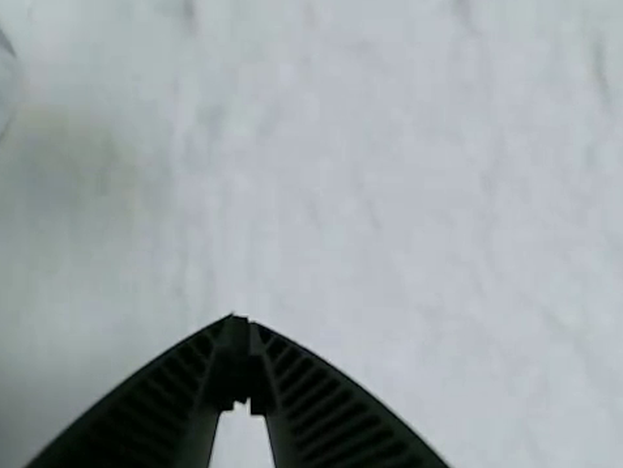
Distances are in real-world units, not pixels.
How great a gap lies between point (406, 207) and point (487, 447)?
0.085 metres

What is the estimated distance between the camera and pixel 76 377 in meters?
0.198

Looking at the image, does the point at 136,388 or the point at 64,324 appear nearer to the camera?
the point at 136,388

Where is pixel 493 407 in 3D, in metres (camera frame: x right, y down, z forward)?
(0.059, 0.056, 0.194)

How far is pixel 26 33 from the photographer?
16.1cm

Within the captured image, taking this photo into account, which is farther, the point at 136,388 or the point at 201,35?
the point at 201,35

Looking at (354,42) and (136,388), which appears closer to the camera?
(136,388)

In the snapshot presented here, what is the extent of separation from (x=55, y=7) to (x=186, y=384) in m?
0.123

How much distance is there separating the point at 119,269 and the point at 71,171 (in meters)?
0.035

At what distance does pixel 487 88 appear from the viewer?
17.7 cm

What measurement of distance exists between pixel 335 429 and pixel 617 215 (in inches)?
5.04

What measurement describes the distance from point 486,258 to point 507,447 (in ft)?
0.211

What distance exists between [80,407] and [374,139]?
0.441ft

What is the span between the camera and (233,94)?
0.177m

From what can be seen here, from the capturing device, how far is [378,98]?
179mm

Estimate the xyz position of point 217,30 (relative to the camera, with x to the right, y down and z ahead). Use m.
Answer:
(-0.027, -0.058, 0.171)

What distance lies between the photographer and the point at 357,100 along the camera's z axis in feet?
0.588

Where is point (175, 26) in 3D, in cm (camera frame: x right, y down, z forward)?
(-3.9, -5.9, 17.0)

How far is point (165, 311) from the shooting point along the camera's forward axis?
7.60 inches

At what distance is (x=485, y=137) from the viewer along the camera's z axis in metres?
0.180

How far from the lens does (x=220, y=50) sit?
17.2 centimetres
